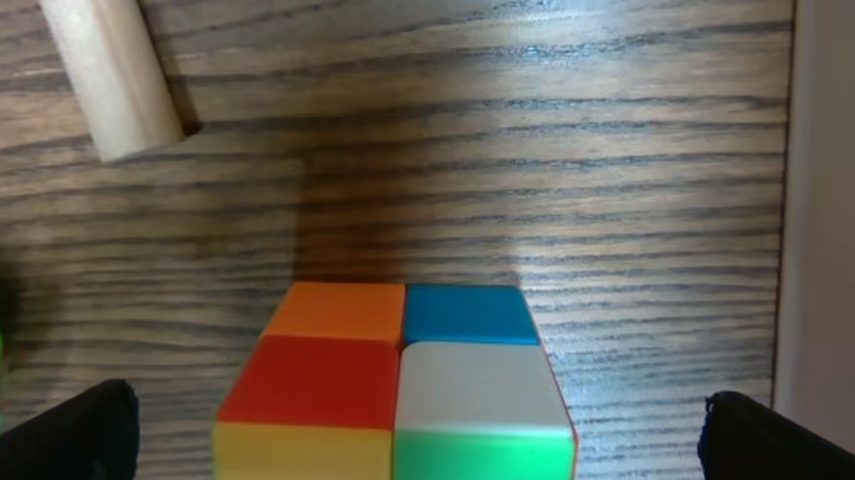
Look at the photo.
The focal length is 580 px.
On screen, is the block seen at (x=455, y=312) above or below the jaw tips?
above

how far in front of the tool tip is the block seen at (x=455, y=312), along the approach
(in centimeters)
1.9 centimeters

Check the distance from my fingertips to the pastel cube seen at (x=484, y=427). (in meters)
0.021 meters

